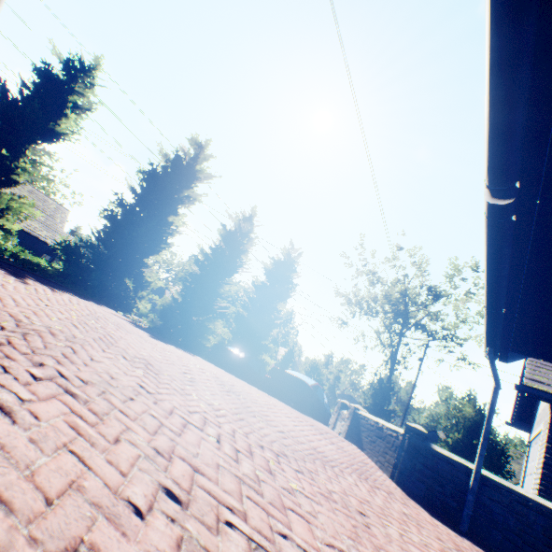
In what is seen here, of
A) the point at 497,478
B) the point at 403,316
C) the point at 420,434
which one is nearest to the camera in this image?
the point at 497,478

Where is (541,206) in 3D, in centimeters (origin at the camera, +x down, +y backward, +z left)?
(-72, -301, -275)

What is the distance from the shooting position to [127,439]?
2.14 metres

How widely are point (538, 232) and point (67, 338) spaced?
18.8 ft

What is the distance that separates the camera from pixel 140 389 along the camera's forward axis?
340 centimetres

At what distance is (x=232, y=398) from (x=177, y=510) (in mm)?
3908

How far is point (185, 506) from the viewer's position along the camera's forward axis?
5.65ft

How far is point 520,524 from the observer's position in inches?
189

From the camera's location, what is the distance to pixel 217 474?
231cm

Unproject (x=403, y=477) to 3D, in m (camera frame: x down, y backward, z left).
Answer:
(3.96, -5.87, -2.50)

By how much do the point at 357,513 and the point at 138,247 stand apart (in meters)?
14.4

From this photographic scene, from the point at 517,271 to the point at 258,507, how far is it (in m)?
3.87

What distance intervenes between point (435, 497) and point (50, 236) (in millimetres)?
35887

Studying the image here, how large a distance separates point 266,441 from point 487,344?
15.9 ft

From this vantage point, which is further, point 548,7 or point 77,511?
point 548,7

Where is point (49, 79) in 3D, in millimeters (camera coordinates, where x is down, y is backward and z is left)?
(-7239, -11158, 8324)

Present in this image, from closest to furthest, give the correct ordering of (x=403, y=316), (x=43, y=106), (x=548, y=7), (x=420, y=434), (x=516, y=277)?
(x=548, y=7) → (x=516, y=277) → (x=420, y=434) → (x=43, y=106) → (x=403, y=316)

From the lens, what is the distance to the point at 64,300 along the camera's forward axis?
6.37m

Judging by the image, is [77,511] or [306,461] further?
[306,461]

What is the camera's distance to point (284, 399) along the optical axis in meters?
10.6

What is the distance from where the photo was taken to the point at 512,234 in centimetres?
332

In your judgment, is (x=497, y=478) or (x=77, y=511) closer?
(x=77, y=511)

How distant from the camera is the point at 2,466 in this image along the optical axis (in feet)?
4.39
